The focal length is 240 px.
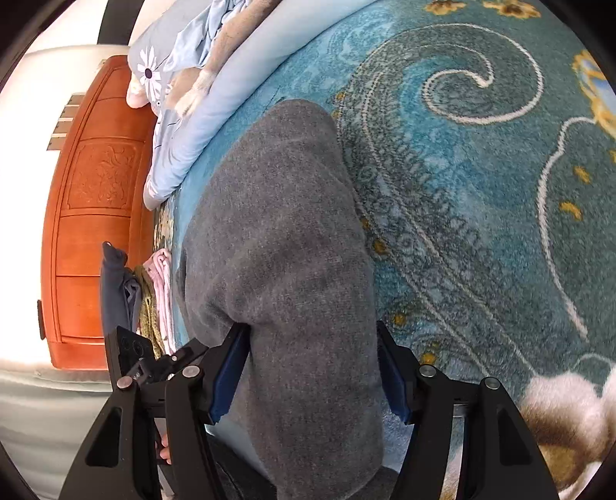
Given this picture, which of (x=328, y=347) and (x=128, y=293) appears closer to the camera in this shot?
(x=328, y=347)

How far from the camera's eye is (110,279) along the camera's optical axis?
420mm

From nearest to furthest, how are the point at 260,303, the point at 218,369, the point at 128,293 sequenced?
the point at 218,369 < the point at 260,303 < the point at 128,293

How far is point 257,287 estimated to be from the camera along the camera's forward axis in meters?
0.099

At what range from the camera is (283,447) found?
0.077 m

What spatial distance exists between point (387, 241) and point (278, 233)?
0.059 metres

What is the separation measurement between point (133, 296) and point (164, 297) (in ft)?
0.297

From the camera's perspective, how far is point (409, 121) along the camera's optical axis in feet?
0.344

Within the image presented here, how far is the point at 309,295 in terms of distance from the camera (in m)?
0.088

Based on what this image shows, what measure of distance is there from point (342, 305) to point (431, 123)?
0.340ft

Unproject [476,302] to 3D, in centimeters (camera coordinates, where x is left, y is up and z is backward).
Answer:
(-7.4, -1.7, -8.3)

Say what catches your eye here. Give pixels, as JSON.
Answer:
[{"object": "orange carved wooden board", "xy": [96, 212]}]

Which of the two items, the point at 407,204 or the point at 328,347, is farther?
the point at 407,204

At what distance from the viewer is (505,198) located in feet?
0.235

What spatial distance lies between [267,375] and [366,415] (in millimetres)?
45

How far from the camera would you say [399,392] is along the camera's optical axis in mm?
69

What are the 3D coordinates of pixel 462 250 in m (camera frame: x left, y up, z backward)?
(-0.069, 0.006, -0.089)

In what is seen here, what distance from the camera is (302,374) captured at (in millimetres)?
83
